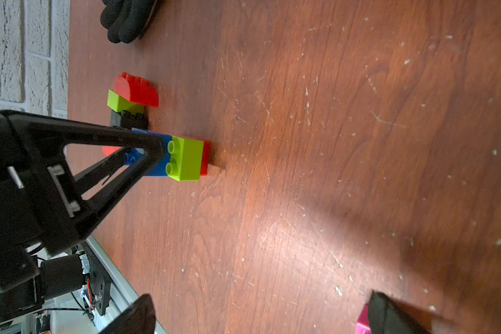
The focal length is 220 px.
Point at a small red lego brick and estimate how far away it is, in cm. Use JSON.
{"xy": [132, 87], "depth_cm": 23.9}
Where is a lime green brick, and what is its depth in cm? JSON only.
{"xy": [119, 103], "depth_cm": 25.8}
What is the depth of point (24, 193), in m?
0.116
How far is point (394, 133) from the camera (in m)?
0.116
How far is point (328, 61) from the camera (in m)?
0.135
